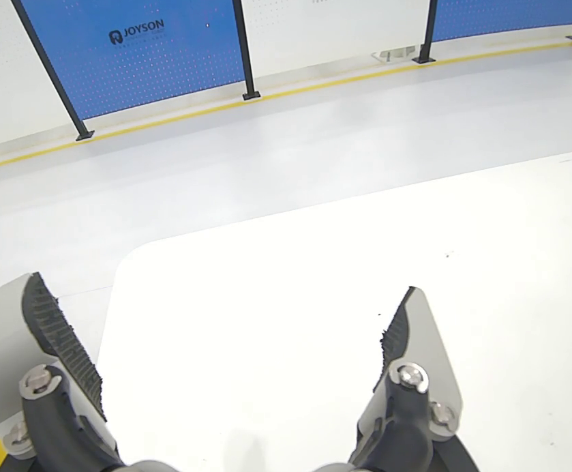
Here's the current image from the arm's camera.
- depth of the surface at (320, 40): 278.1 cm
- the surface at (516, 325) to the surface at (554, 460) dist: 11.3 cm
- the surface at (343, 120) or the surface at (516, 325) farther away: the surface at (343, 120)
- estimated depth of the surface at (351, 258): 38.1 cm
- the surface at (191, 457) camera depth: 23.2 cm
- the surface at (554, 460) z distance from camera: 21.9 cm
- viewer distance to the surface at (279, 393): 27.0 cm
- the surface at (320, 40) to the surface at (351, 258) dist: 286.7 cm
